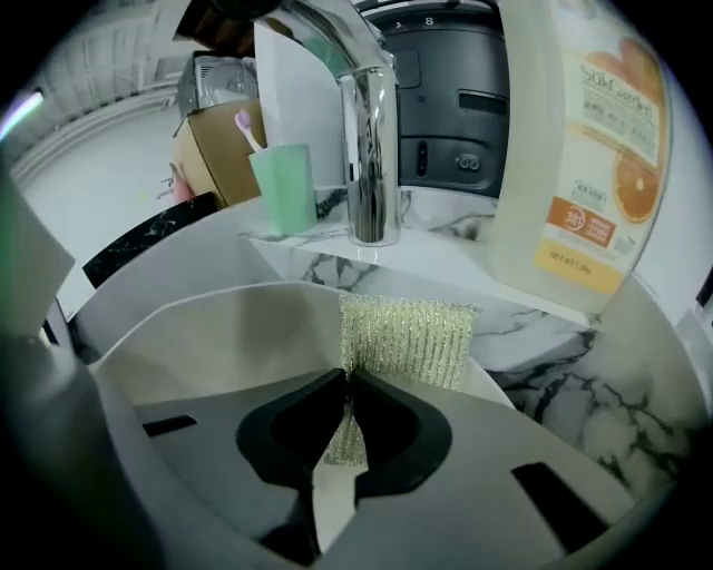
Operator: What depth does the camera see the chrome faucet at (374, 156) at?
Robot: It's about 0.104 m away.
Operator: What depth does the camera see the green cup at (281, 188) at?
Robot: It's about 0.152 m away.
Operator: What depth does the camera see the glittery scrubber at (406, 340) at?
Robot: It's about 0.112 m away.
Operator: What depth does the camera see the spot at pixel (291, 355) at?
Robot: It's about 0.155 m away.
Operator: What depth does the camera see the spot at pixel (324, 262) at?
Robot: It's about 0.145 m away.
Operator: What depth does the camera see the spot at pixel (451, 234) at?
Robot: It's about 0.150 m away.
